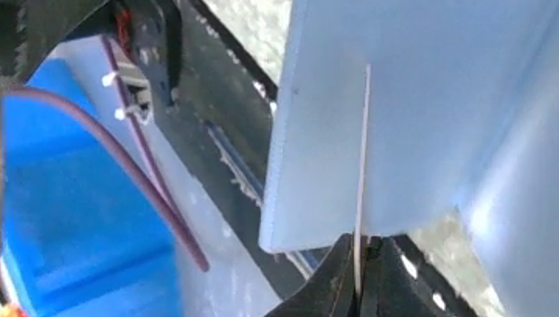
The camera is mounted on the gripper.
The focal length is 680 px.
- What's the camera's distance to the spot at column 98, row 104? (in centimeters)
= 63
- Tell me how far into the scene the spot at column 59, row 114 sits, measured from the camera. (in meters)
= 0.63
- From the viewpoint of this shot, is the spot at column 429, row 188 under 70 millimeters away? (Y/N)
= N
